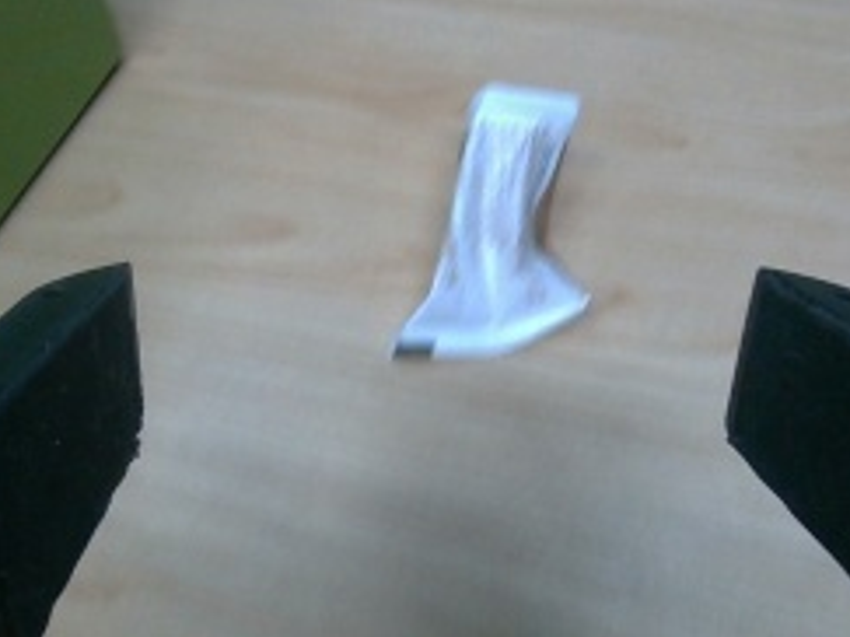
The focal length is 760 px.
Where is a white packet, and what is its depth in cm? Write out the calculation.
Location: (505, 299)
Endpoints: (481, 356), (565, 97)
Size in pixels = √((565 - 481)² + (356 - 97)²) = 272 px
Real size ≈ 6.8 cm
Depth = focal length · real size / size in pixels = 760 · 6.8 / 272 = 19.0 cm
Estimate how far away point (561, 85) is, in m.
0.229
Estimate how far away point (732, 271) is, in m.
0.185
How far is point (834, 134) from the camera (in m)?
0.212
